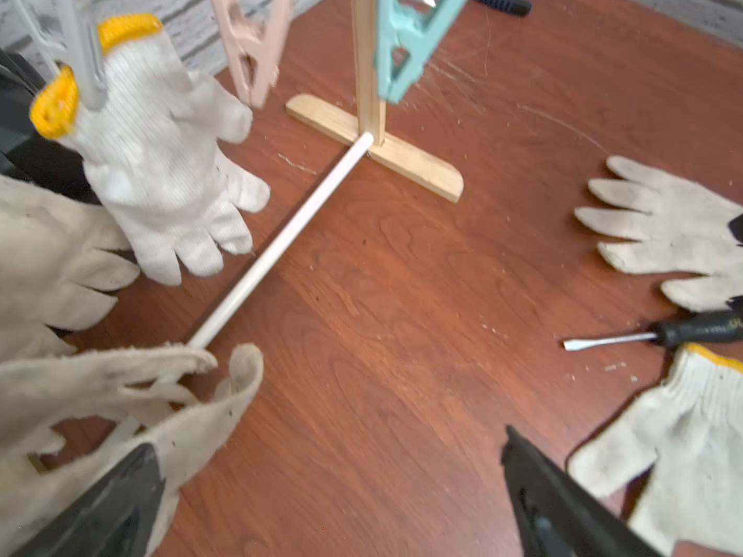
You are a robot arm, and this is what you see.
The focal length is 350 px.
Q: From the camera's view, a person staring at the off-white knit work glove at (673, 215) hears 'look at the white clip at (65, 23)'. Which way do they turn, left or right?
A: left
Q: If a flash went off at the camera, which object would its light reach first, the white clip or the off-white knit work glove?
A: the white clip
Q: Suppose a hand passes sideways just in front of the lens, blocking the off-white knit work glove earlier than the white clip. From which side, left or right, did it enter?
A: right
Q: If the camera's view of one object were obstructed by the other after lining them up, which would be doing the obstructing, the off-white knit work glove or the white clip?
A: the white clip
